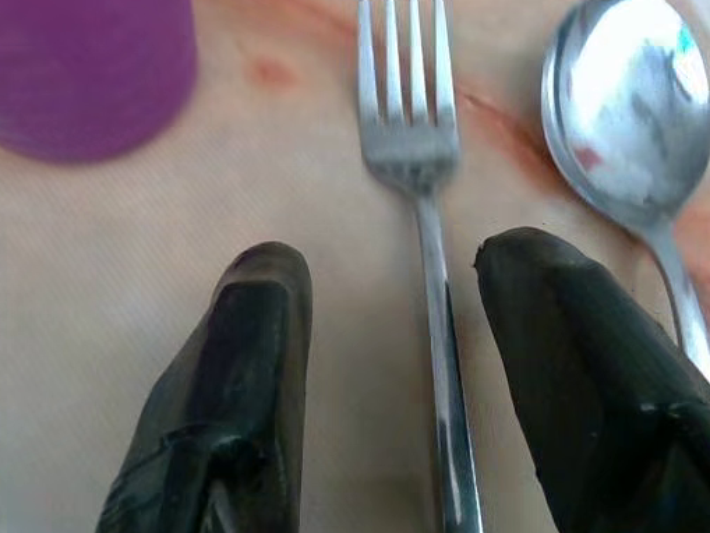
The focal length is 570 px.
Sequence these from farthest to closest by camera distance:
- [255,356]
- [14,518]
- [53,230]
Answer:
[53,230], [14,518], [255,356]

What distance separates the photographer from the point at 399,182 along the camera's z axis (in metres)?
0.123

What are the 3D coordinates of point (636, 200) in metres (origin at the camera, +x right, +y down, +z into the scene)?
(0.060, -0.014, 0.118)

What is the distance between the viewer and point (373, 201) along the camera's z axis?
124 mm

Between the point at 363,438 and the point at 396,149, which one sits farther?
the point at 396,149

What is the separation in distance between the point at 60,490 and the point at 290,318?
0.054 m

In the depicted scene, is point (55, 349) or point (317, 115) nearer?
point (55, 349)

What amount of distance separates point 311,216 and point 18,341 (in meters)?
0.063

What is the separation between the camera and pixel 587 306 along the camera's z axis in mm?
71

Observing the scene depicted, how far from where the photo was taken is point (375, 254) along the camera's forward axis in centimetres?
11.7

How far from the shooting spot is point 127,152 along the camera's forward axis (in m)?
0.130

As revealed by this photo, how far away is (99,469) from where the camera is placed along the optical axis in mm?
99

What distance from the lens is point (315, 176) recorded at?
127mm

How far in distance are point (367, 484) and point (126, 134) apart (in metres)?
0.088

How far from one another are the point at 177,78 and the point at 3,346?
2.55 inches

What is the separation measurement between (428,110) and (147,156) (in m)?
0.066

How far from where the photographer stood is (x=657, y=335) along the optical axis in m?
0.067

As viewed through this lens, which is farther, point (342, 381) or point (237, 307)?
point (342, 381)

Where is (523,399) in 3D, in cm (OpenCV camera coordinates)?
(2.8, 2.3, 9.3)

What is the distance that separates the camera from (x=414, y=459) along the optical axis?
0.097 meters

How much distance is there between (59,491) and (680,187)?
13.6cm

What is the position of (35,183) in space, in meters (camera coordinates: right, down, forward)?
(-0.072, -0.019, 0.128)

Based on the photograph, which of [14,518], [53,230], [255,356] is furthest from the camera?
[53,230]
